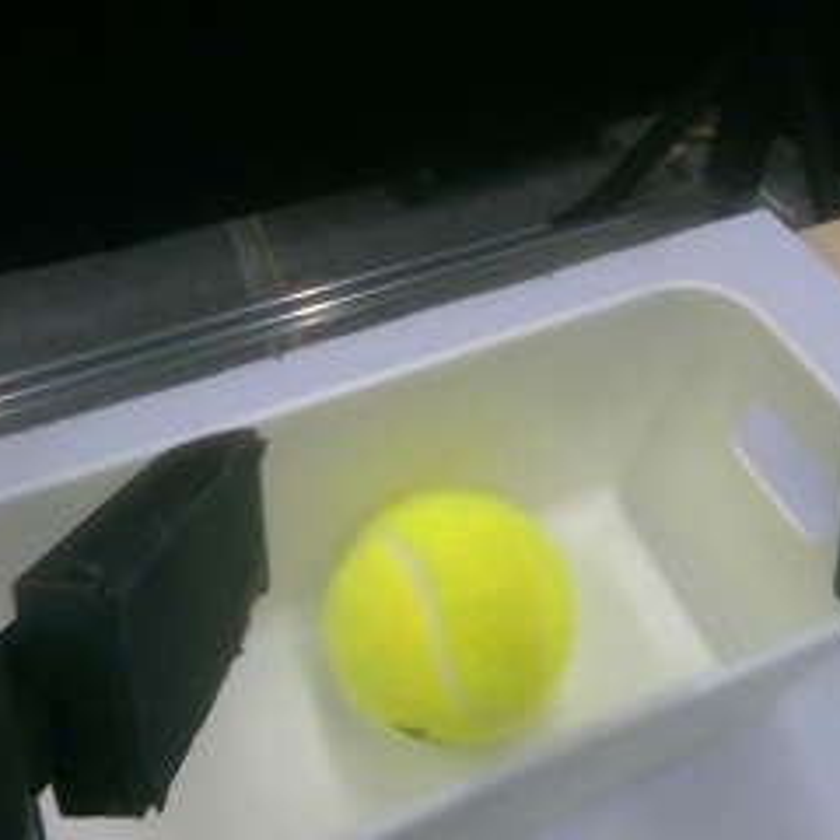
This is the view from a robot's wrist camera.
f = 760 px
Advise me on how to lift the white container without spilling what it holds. Keep it level and support it from both ends as you lift.
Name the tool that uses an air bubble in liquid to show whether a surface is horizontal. A spirit level
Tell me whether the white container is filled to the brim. No, most of the space in it is empty.
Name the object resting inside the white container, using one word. Ball
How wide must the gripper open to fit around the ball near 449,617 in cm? 6.7 cm
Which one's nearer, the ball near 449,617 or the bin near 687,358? The ball
